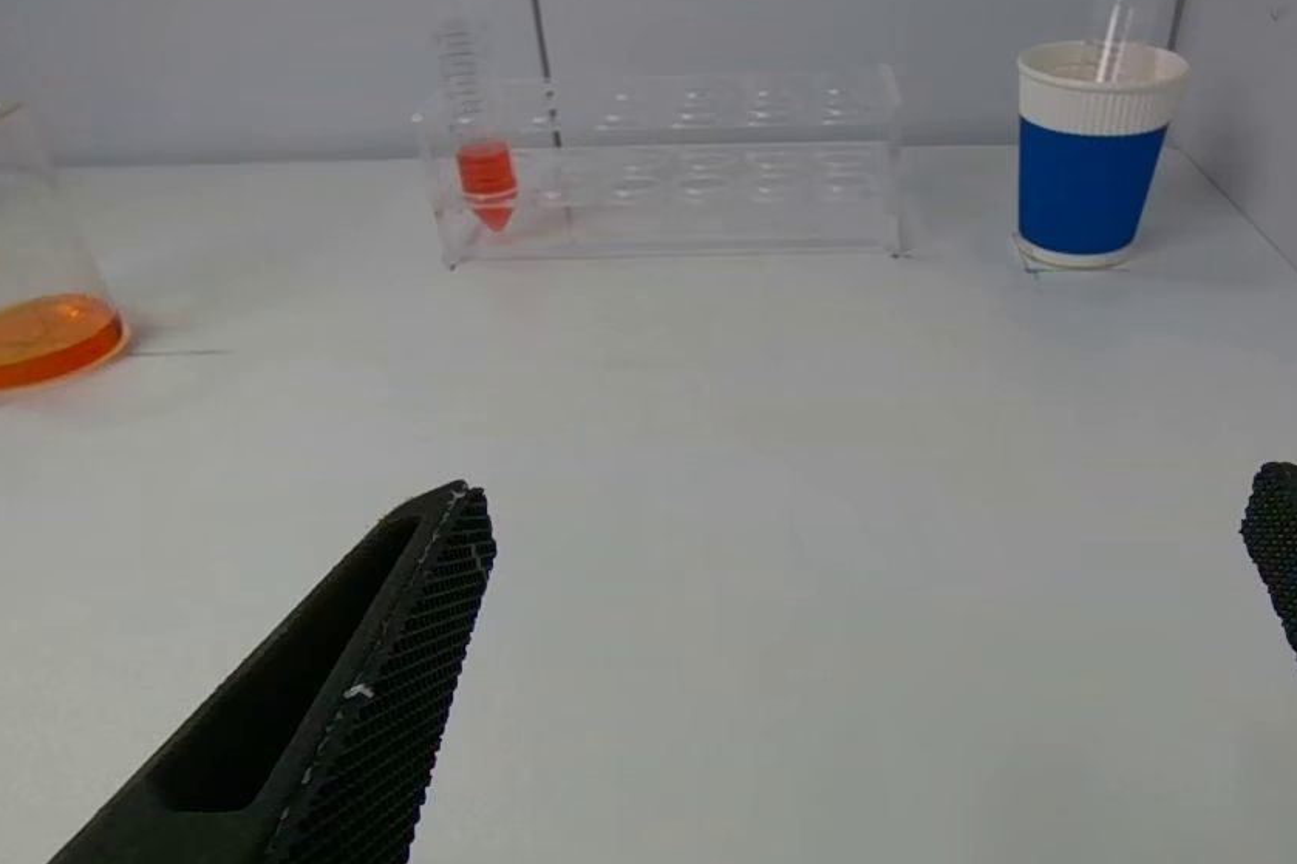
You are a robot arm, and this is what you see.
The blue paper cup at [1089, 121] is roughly 64 millimetres across.
